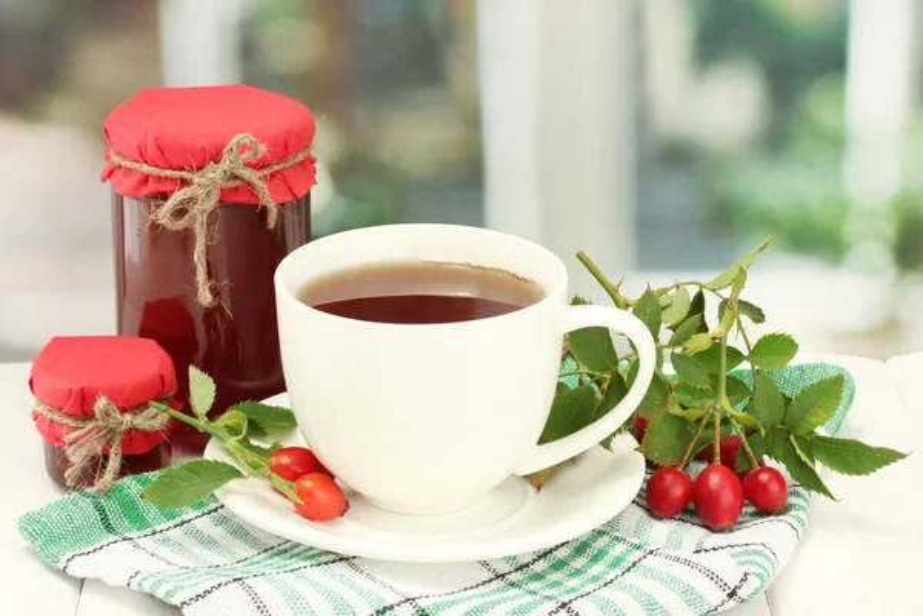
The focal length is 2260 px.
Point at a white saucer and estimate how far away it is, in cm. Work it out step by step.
Position in the image: (454, 530)
Endpoints: (233, 512), (629, 502)
Apparent size = √((629 − 233)² + (512 − 502)²) = 396 px
True size ≈ 13.6 cm
Distance from the camera = focal length × true size ÷ apparent size = 2260 × 13.6 ÷ 396 = 77.6 cm
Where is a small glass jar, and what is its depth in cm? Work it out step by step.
Position in the image: (102, 407)
Endpoints: (97, 485), (106, 336)
Apparent size = √((106 − 97)² + (485 − 336)²) = 149 px
True size ≈ 5.4 cm
Distance from the camera = focal length × true size ÷ apparent size = 2260 × 5.4 ÷ 149 = 81.9 cm
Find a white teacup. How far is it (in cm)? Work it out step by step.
Position in the image: (436, 373)
Endpoints: (282, 361), (645, 385)
Apparent size = √((645 − 282)² + (385 − 361)²) = 364 px
True size ≈ 12.2 cm
Distance from the camera = focal length × true size ÷ apparent size = 2260 × 12.2 ÷ 364 = 75.7 cm
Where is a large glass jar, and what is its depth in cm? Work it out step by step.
Position in the image: (208, 227)
Endpoints: (202, 445), (208, 88)
Apparent size = √((208 − 202)² + (445 − 88)²) = 357 px
True size ≈ 13.3 cm
Distance from the camera = focal length × true size ÷ apparent size = 2260 × 13.3 ÷ 357 = 84.2 cm
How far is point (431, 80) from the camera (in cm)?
103.2
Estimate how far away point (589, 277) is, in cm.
105.8
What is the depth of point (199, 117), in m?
0.84
